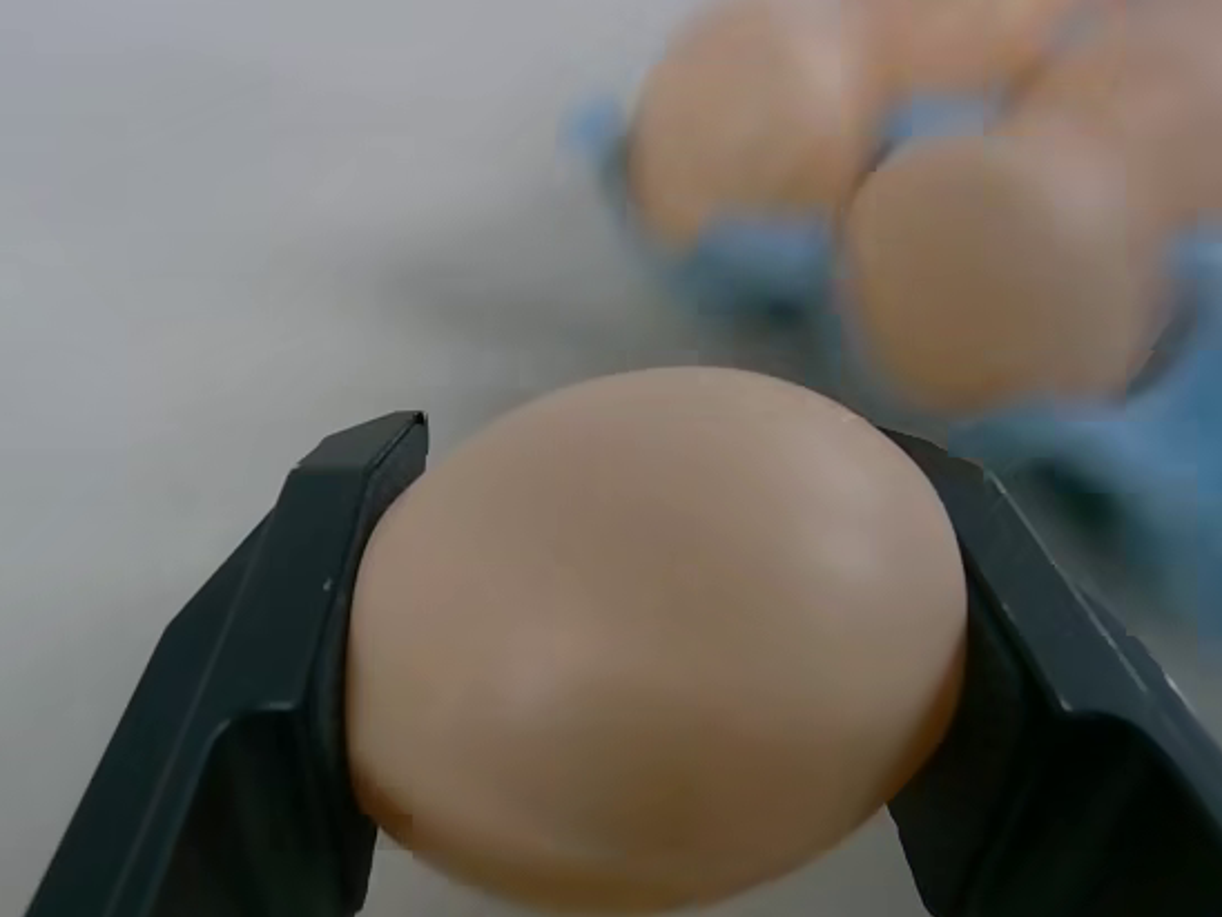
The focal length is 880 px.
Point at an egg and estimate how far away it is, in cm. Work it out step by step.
Location: (656, 643)
Opposite edges: (351, 641), (964, 641)
Size in pixels = 964 − 351 = 613 px
True size ≈ 4.4 cm
Distance from the camera = focal length × true size ÷ size in pixels = 880 × 4.4 ÷ 613 = 6.3 cm
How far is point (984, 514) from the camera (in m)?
0.074
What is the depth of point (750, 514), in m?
0.063
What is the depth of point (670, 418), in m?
0.069
